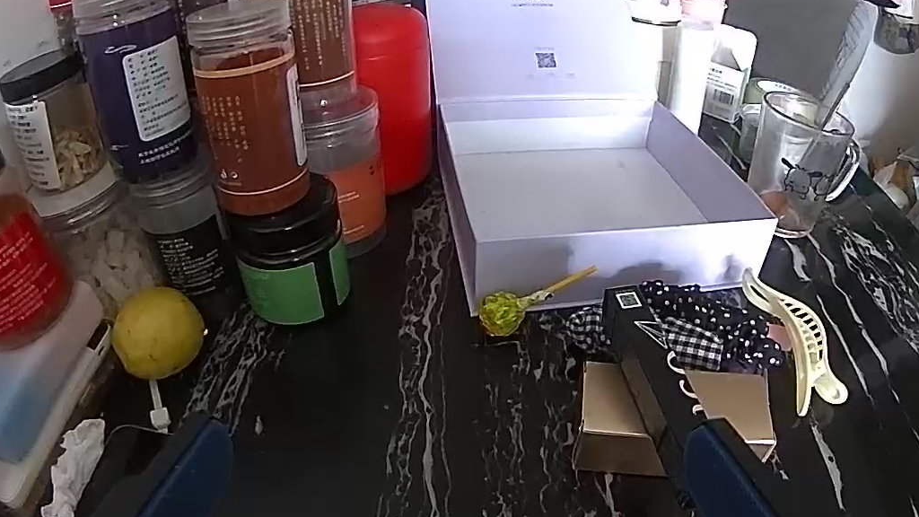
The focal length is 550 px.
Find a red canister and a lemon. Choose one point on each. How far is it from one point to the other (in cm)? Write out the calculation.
Red canister: pixel (392, 38), depth ~ 39.9 cm
Lemon: pixel (158, 329), depth ~ 28.3 cm
Offset in the image plane ~ 24.3 cm
Depth offset = 39.9 - 28.3 = 11.6 cm
Straight-line distance = sqrt(offset in the image plane**2 + depth offset**2) = sqrt(24.3**2 + 11.6**2) = 26.9 cm
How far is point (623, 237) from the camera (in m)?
0.333
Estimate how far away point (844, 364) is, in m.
0.305
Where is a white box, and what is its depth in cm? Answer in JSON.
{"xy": [567, 171], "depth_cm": 50.1}
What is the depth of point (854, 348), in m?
0.316
